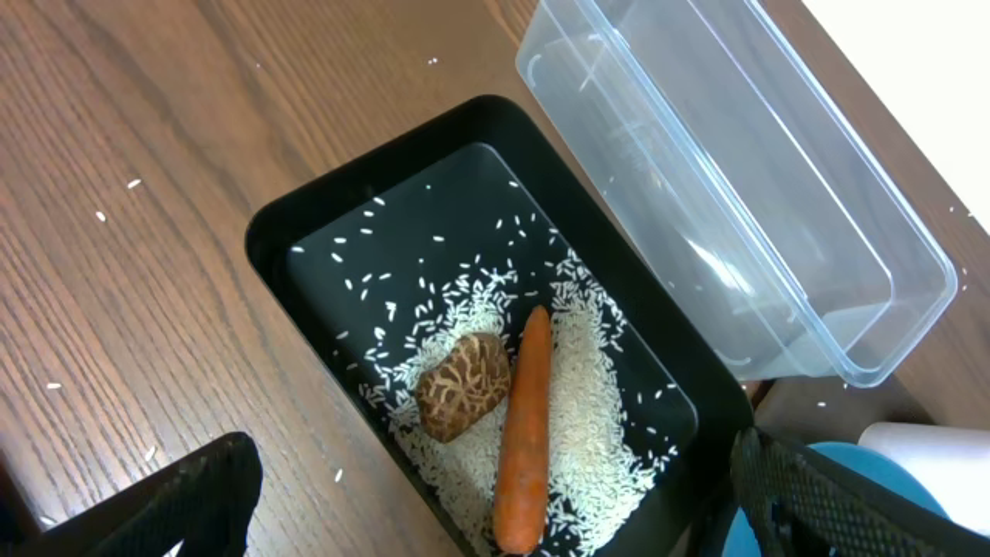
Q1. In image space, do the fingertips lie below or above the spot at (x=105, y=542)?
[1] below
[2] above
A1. [2]

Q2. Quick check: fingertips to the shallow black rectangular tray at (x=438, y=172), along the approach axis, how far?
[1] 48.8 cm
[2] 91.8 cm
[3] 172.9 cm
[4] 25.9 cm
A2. [4]

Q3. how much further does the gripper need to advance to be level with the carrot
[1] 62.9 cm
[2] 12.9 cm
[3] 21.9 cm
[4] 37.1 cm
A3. [2]

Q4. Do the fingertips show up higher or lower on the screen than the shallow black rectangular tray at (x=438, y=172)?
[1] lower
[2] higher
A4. [1]

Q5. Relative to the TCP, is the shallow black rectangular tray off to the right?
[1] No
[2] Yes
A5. [1]

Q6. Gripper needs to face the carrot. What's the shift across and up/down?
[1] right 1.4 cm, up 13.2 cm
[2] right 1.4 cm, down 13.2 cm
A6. [2]

